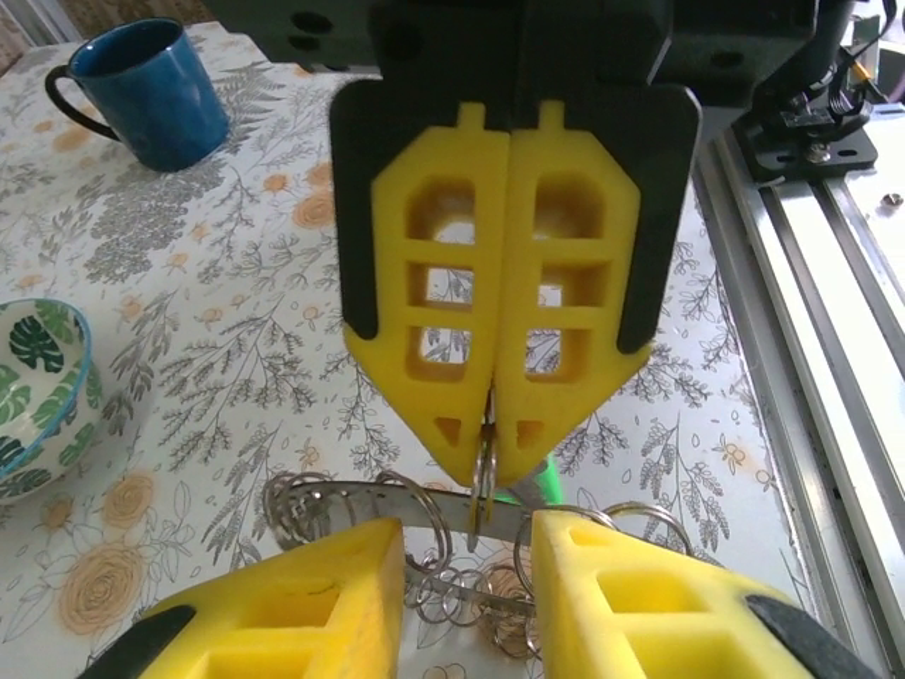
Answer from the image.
- fingertips → the blue mug (cm): 43
- the green-patterned bowl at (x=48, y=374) left-right relation to gripper: left
- fingers to the green-patterned bowl forward along the approach axis (cm): 21
